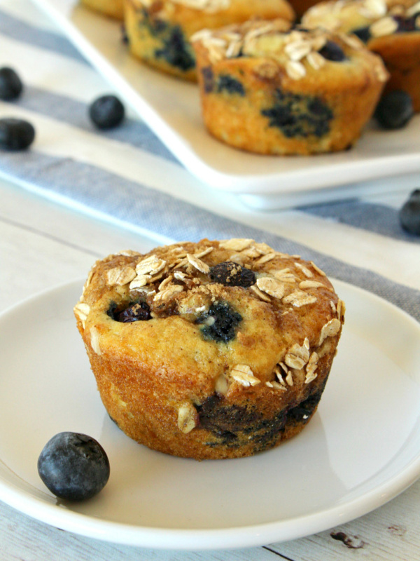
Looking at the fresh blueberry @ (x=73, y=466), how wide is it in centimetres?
1.7

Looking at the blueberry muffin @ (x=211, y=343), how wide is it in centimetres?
6.3

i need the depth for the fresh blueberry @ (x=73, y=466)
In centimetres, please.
23.7

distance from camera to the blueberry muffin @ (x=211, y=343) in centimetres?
25.1

